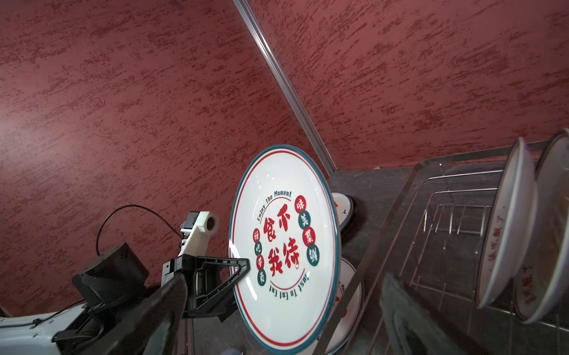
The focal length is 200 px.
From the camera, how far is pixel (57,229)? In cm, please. ~53.1 centimeters.
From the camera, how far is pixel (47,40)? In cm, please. ~53.0 centimeters.
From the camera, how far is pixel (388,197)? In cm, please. ~53.2 centimeters.
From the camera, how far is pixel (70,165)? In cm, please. ~54.5 centimeters.
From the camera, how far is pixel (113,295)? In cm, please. ~27.2 centimeters.
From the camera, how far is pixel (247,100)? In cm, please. ~77.1 centimeters.
